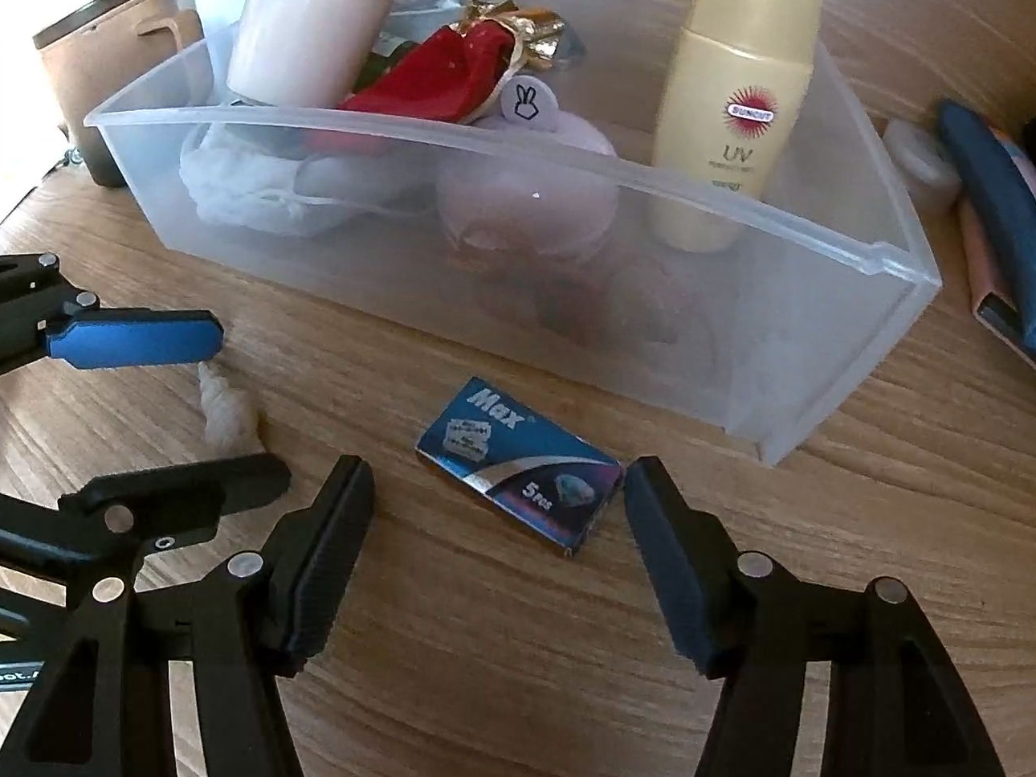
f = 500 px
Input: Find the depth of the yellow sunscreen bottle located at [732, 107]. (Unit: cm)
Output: 12.0 centimeters
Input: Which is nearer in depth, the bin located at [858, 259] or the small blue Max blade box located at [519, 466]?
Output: the bin
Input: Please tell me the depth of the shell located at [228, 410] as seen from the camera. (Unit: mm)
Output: 125 millimeters
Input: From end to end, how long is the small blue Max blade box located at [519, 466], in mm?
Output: 48 millimeters
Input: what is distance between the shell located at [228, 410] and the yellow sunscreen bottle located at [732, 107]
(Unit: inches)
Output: 6.6 inches
